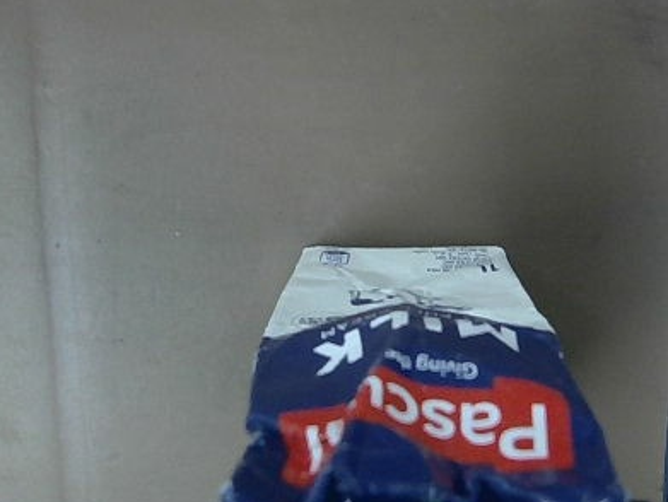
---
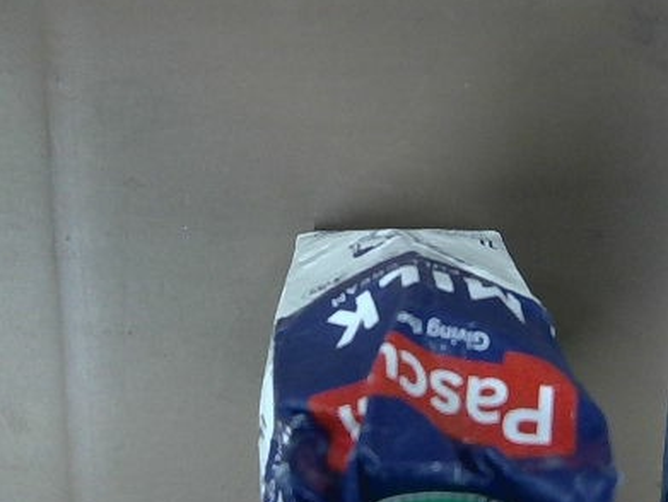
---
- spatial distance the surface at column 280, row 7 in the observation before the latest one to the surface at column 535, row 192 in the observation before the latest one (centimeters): 11.1
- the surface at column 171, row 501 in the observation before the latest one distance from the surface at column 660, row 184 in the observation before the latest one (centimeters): 22.0
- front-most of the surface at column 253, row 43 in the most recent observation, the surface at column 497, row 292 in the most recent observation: surface at column 497, row 292 in the most recent observation
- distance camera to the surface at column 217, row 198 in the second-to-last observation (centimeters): 28.9
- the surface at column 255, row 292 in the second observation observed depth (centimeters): 30.0
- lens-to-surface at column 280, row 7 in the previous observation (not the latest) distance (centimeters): 27.5
